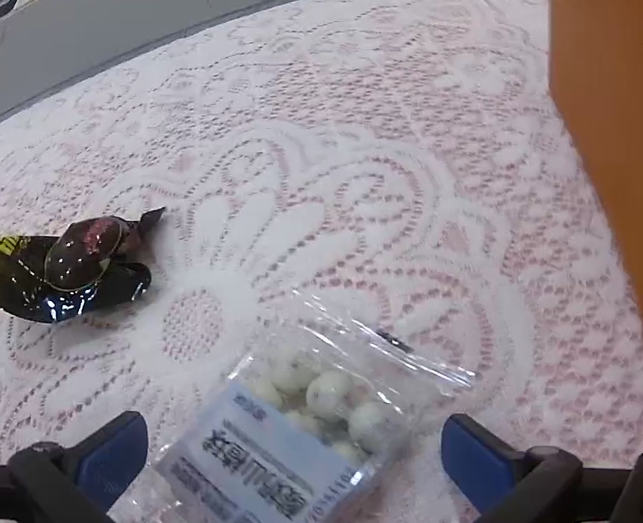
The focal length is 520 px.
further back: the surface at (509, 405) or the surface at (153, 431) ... The surface at (153, 431).
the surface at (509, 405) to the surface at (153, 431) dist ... 5 in.
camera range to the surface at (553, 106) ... 9 in.
